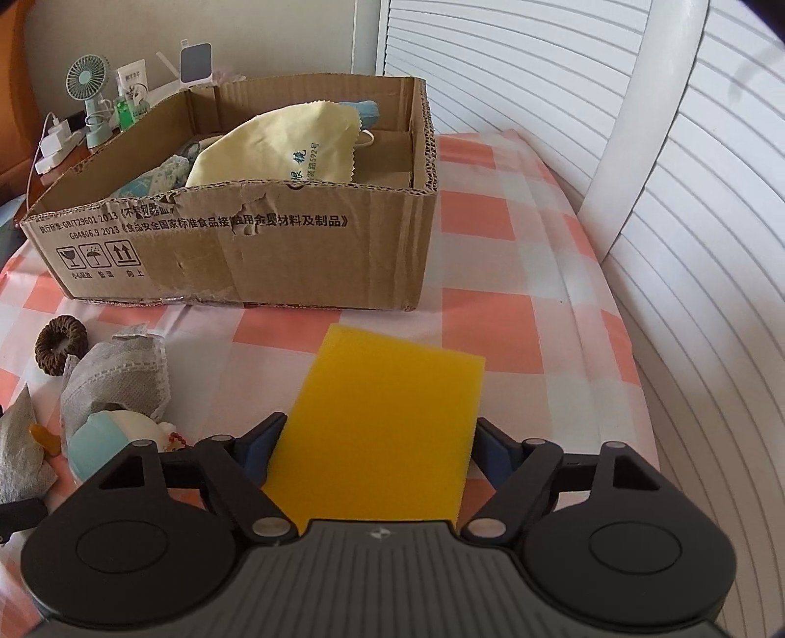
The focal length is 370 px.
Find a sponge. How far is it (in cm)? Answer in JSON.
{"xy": [377, 437], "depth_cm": 11.5}
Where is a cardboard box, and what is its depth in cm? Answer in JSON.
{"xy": [274, 240], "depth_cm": 15.8}
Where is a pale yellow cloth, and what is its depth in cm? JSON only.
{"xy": [298, 143], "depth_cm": 21.5}
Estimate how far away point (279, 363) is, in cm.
18.2
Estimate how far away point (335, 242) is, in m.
0.158
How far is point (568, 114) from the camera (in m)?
0.307
